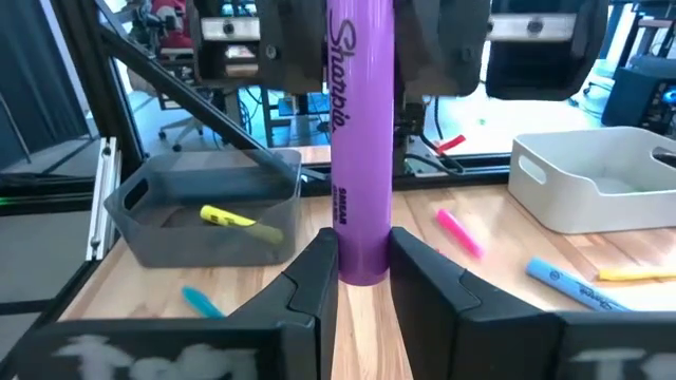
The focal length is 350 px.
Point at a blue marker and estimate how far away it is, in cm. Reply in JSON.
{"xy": [581, 290], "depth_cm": 31.4}
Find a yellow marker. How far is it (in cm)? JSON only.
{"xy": [212, 214], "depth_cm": 43.5}
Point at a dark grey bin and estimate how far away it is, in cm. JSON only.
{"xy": [184, 181], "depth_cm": 46.5}
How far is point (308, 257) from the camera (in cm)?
8.2
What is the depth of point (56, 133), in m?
2.856
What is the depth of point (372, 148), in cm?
9.3
